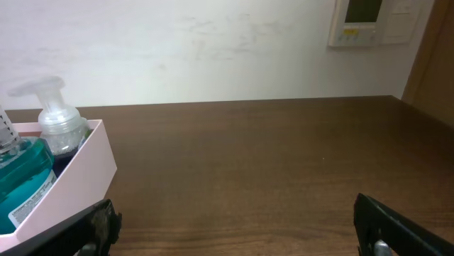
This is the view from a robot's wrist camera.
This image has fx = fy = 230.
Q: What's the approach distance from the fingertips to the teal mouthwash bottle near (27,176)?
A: around 3.4 inches
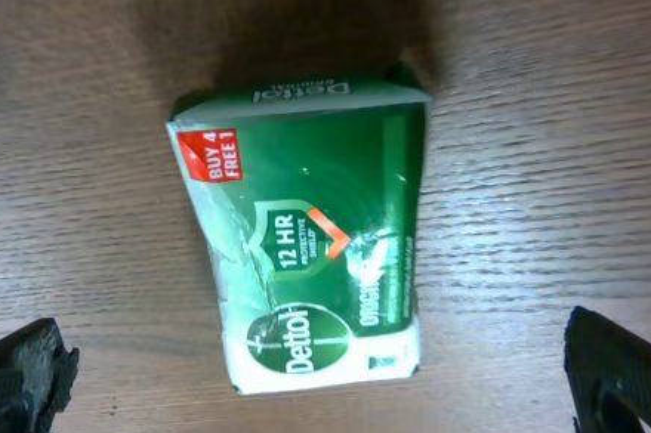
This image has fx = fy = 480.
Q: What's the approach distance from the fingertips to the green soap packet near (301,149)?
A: around 0.8 inches
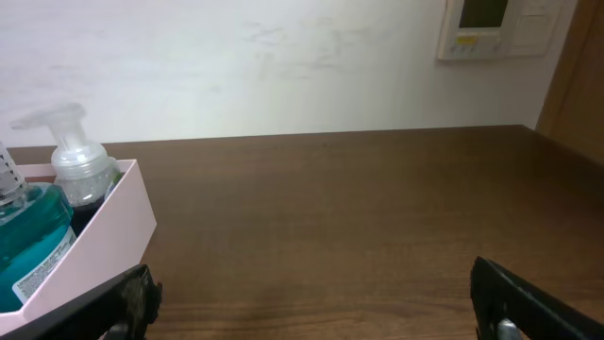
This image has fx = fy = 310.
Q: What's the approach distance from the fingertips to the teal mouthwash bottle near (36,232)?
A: around 3.4 inches
